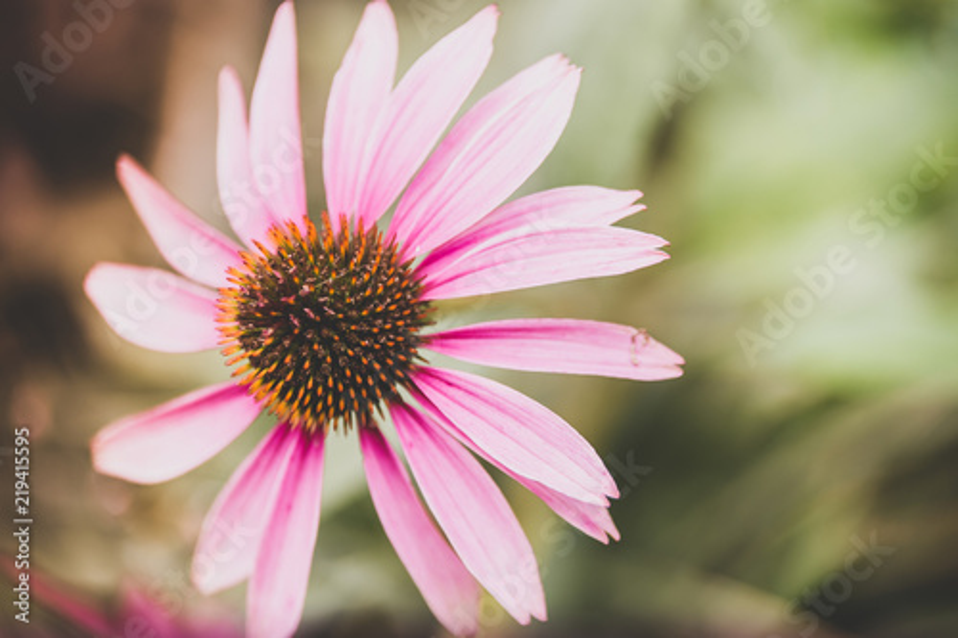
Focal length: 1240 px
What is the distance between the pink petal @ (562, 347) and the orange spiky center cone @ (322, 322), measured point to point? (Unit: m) Approximately 0.036m.
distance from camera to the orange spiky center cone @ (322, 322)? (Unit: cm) Approximately 18.3cm.
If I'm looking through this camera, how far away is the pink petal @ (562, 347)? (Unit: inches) Approximately 6.9in.
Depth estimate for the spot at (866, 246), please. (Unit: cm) Approximately 21.1cm.
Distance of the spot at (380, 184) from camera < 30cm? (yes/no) Yes.
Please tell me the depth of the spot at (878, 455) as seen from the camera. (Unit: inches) Approximately 8.1in.
